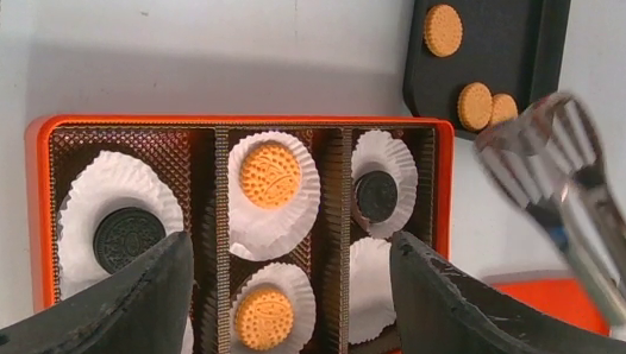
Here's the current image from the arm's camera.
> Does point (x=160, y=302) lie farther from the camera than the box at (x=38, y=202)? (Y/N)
N
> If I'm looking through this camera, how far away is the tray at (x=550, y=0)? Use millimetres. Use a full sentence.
The photo places the tray at (x=550, y=0) at a depth of 602 mm.
